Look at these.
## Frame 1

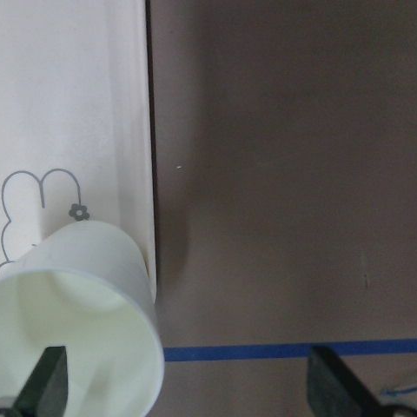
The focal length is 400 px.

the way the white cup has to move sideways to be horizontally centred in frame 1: right.
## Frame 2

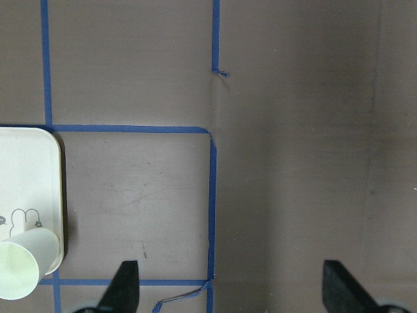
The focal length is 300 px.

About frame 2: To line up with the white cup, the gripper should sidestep left.
